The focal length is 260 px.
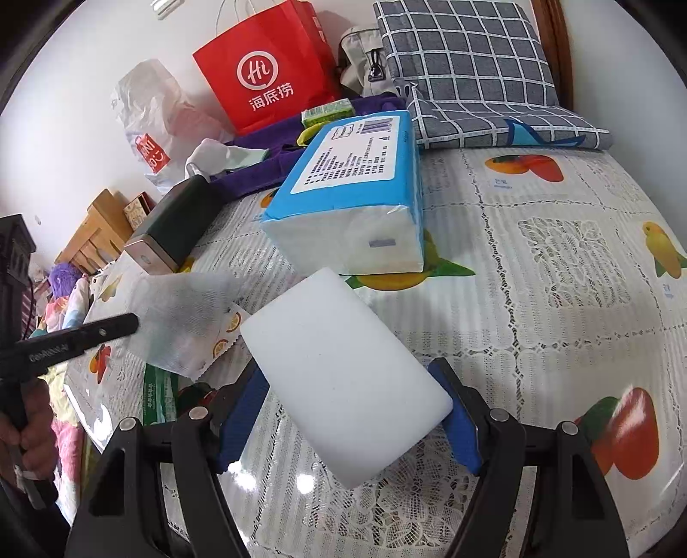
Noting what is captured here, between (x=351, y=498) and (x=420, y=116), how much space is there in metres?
0.337

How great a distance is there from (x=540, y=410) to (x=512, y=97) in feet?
1.363

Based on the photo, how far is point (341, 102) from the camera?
30.2 cm

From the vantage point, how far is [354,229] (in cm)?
14.0

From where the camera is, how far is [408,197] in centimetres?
12.4

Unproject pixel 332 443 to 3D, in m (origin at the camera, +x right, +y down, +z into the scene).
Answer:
(-0.006, 0.050, 0.076)

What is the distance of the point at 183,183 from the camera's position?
280 mm

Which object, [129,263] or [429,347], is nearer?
[429,347]

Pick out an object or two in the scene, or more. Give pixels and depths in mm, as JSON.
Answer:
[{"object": "white foam sponge block", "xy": [344, 378], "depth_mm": 88}, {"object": "green packet", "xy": [157, 395], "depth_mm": 160}]

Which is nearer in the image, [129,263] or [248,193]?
[248,193]

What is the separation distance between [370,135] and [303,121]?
8.12 inches

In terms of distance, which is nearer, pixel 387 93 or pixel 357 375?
pixel 357 375

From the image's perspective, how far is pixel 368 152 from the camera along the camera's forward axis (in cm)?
15.6

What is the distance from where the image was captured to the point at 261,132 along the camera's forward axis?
1.396 feet

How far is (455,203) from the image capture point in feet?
0.619

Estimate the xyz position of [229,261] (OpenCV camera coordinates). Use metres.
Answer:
(-0.116, -0.029, 0.236)

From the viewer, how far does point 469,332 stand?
0.128m
